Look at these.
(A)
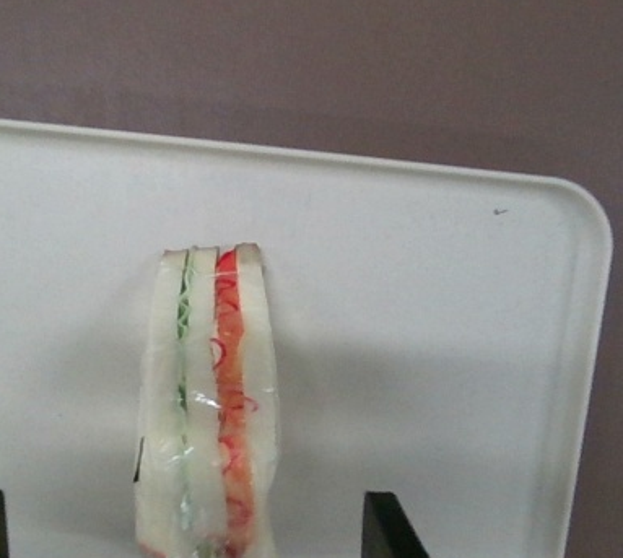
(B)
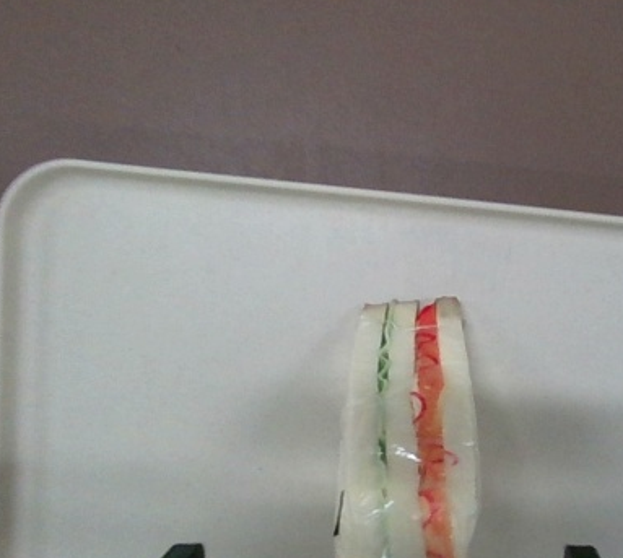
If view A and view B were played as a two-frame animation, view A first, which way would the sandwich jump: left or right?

Right

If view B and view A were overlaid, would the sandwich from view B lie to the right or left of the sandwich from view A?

Right

